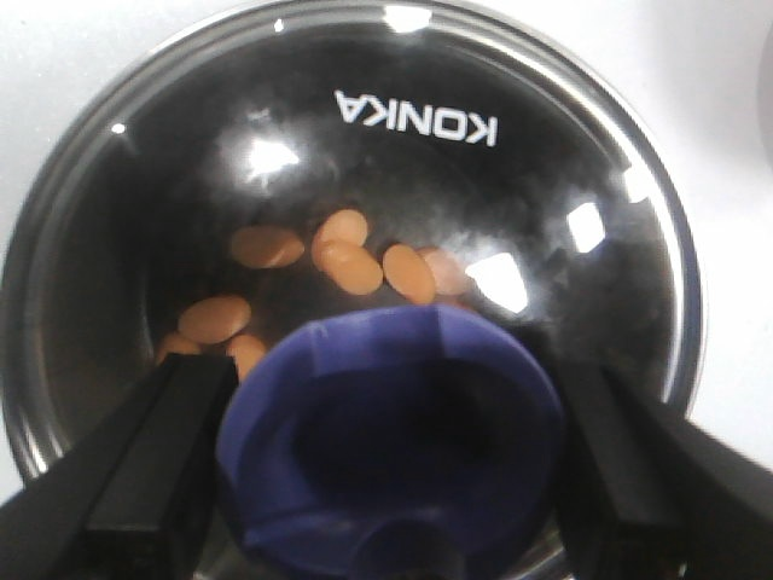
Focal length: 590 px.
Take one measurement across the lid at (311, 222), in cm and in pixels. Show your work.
True span ≈ 17.5 cm
Opposite edges: (9, 253), (671, 186)
Apparent span = √((671 − 9)² + (253 − 186)²) = 665 px
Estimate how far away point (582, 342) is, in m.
0.189
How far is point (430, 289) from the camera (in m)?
0.226
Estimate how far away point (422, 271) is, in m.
0.225
